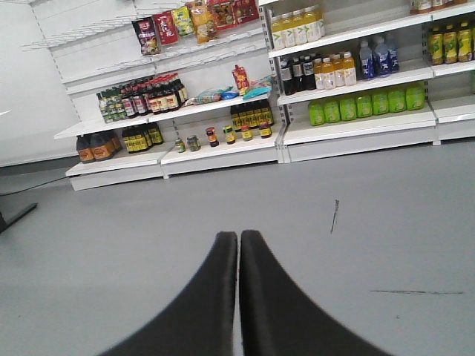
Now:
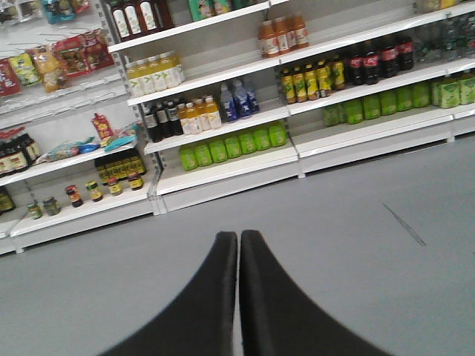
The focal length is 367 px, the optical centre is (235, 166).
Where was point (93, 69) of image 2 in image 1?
[240, 22]
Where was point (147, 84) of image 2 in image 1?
[289, 38]
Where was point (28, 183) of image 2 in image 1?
[175, 122]
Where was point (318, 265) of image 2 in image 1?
[445, 228]
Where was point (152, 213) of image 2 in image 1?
[277, 161]
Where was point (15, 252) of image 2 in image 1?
[162, 177]
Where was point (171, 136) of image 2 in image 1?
[303, 90]
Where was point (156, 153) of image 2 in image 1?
[285, 107]
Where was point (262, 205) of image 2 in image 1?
[388, 166]
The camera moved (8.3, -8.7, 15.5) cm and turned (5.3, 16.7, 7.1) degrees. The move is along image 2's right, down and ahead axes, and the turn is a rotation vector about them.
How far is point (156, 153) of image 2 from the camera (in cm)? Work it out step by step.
In image 1: (285, 107)
Lens distortion: small
Corrected for the turn = (285, 107) rotated by (-5.3, -16.7, -7.1) degrees = (172, 142)
Parallax in x = 172 − 156 = 16 px
Pixels from centre = 172 − 235 = -63 px
Depth = (focal length × move right − pixels from centre × move ahead) ÷ parallax = (367 × 8.3 − (-63) × 15.5) ÷ 16 = (3046.1 − (-976.5)) ÷ 16 = 4022.6 ÷ 16 = 251.4 cm
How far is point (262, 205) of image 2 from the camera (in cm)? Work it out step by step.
In image 1: (388, 166)
Lens distortion: small
Corrected for the turn = (388, 166) rotated by (-5.3, -16.7, -7.1) degrees = (274, 188)
Parallax in y = 188 − 205 = -17 px
Pixels from centre = 188 − 166 = 22 px
Depth = (focal length × move down − pixels from centre × move ahead) ÷ parallax = (367 × (-8.7) − 22 × 15.5) ÷ (-17) = (-3192.9 − 341) ÷ (-17) = -3533.9 ÷ (-17) = 207.9 cm
